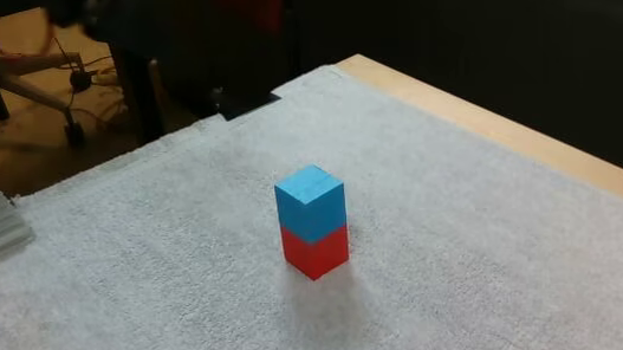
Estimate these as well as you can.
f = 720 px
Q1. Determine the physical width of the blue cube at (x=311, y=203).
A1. 6.1 cm

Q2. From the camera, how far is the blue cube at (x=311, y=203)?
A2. 54.1 cm

